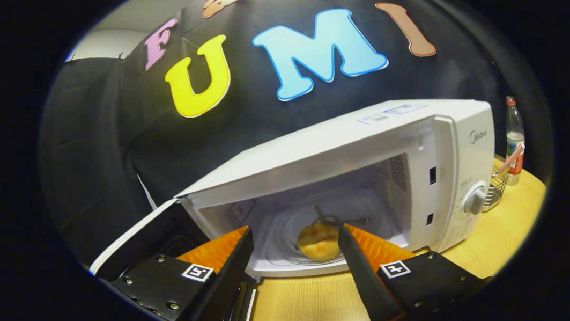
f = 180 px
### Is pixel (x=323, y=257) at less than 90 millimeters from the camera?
No

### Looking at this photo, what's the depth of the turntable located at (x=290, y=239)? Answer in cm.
29.7 centimeters

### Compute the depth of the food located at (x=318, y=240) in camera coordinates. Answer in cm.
21.4 centimeters

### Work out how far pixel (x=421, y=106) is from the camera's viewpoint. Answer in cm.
16.2 centimeters

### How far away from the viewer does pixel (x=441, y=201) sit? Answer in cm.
12.8 centimeters

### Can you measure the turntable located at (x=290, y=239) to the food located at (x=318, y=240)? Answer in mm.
100 millimeters

